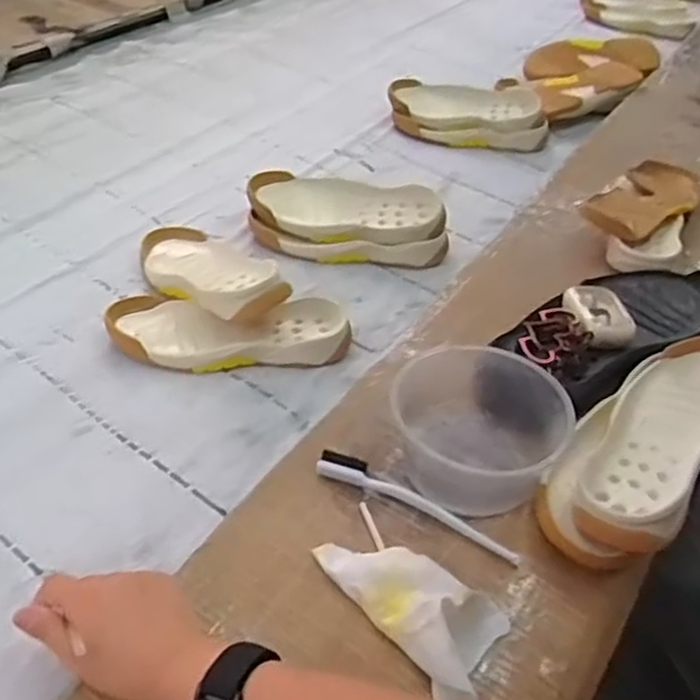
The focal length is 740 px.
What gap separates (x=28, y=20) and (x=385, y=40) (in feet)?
2.062

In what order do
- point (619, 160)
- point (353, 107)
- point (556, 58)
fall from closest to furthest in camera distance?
point (619, 160), point (353, 107), point (556, 58)

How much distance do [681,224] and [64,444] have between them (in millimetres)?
743

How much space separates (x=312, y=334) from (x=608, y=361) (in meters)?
0.285

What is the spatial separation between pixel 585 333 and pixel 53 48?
104.1 cm

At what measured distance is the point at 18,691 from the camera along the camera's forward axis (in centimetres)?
48.3

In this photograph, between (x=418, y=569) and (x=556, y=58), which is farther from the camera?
(x=556, y=58)

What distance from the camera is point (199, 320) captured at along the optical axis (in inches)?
30.35

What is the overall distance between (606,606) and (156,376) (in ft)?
1.439

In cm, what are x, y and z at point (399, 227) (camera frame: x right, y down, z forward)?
(5.9, -14.6, 88.4)

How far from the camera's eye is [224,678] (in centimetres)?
40.9

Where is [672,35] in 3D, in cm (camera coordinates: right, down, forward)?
(66.6, -65.0, 153.2)

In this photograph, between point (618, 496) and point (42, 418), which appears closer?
point (618, 496)

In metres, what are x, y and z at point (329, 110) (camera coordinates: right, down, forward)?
(-0.033, -0.378, 1.171)

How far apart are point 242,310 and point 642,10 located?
52.63 inches

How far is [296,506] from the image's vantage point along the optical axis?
57.0cm

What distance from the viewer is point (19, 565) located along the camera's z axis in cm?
54.9

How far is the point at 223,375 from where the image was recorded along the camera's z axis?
71.7cm

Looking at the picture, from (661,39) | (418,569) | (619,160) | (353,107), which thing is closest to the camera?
(418,569)

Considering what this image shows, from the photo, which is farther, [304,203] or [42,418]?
[304,203]

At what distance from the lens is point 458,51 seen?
4.667 ft

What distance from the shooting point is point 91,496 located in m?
0.603

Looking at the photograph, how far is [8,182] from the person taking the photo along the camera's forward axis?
956 mm
